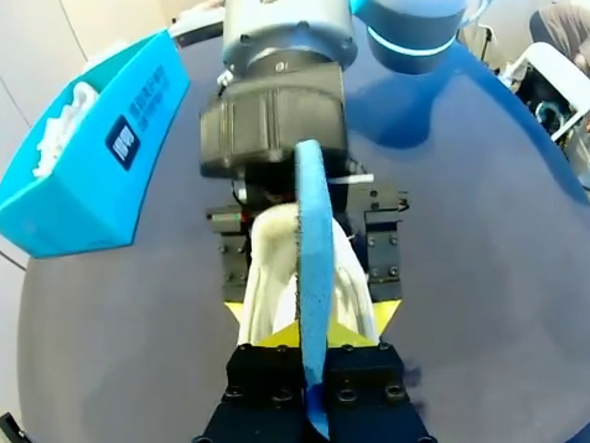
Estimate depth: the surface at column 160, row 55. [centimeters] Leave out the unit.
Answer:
33.6
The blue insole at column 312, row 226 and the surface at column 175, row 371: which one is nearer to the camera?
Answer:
blue insole at column 312, row 226
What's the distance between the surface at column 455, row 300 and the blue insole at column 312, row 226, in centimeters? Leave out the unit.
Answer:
19.4
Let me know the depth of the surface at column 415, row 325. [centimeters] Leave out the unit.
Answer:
18.9
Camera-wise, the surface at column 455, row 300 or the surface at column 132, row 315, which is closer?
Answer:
surface at column 455, row 300
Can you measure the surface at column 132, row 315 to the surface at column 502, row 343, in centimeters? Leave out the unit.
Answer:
36.5
